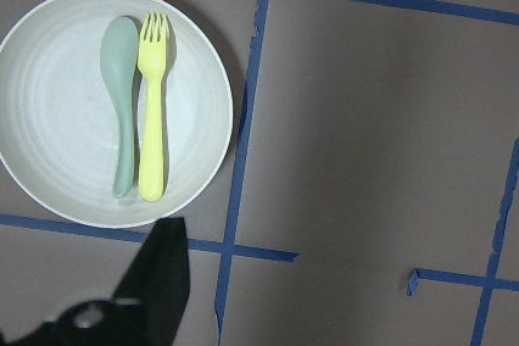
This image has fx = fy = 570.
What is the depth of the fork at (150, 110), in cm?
48.1
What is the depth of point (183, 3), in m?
0.478
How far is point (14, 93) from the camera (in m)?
0.475
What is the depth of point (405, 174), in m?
0.504
